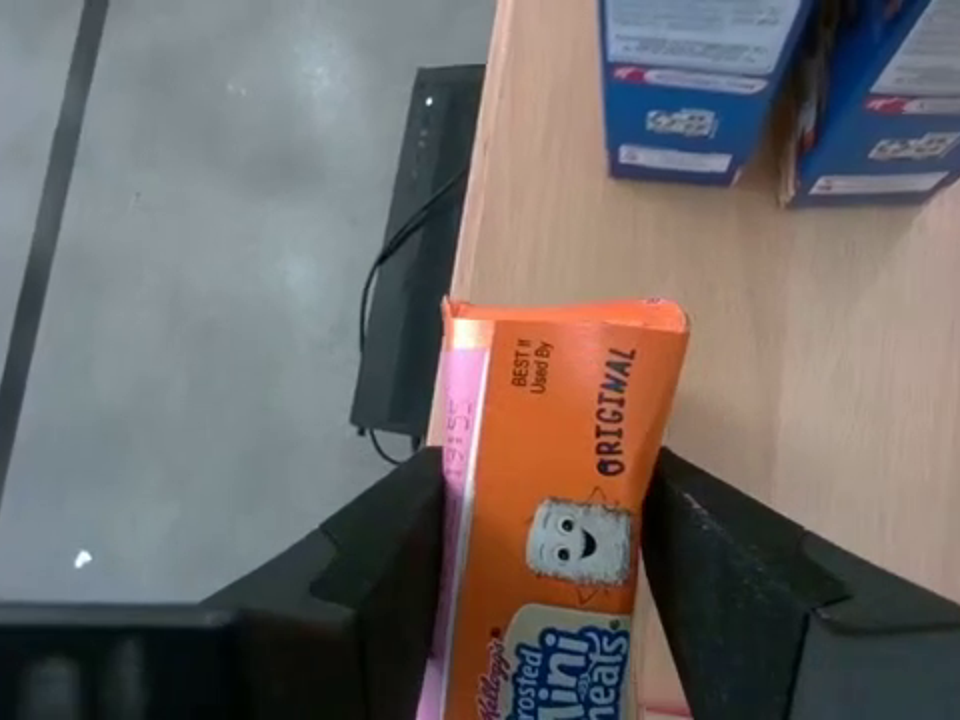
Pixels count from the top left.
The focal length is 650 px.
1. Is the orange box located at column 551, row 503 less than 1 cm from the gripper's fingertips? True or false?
false
